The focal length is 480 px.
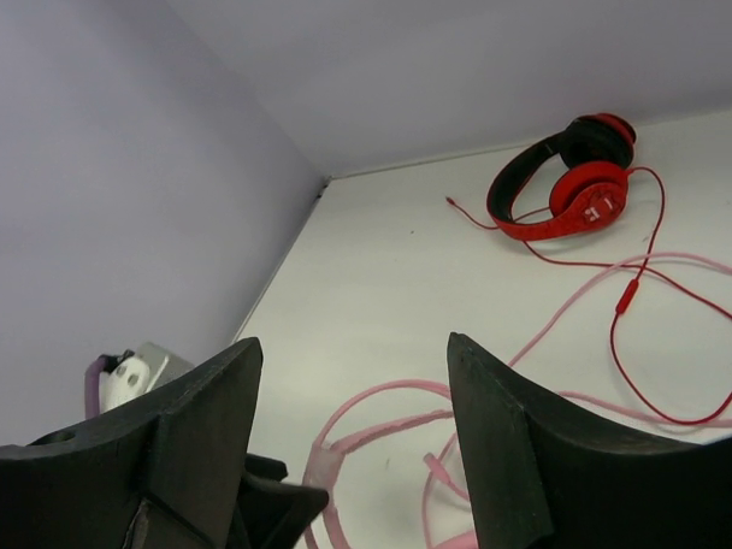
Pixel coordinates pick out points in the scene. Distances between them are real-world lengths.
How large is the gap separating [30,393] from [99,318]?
14.5 centimetres

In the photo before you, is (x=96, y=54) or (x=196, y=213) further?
(x=196, y=213)

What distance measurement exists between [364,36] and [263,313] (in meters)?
0.493

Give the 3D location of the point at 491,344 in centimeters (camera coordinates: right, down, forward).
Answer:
(14.6, 8.2, 55.1)

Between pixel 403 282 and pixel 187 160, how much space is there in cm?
47.8

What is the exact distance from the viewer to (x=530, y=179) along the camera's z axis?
671 millimetres

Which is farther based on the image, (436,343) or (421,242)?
(421,242)

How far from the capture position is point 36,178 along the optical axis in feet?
2.366

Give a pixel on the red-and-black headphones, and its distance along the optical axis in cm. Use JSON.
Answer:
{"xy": [567, 183], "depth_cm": 52.1}

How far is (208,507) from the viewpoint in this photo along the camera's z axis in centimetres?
10.0

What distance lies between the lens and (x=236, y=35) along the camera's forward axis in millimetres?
840

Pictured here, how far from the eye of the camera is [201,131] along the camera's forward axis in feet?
2.937

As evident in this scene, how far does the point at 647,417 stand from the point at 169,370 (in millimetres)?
395

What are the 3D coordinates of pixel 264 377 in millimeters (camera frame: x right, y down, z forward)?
(-163, 165, 761)

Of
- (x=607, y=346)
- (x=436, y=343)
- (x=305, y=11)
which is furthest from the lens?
(x=305, y=11)

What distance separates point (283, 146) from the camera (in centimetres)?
102.0

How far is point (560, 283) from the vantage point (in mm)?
547

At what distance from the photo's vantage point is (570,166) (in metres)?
0.610
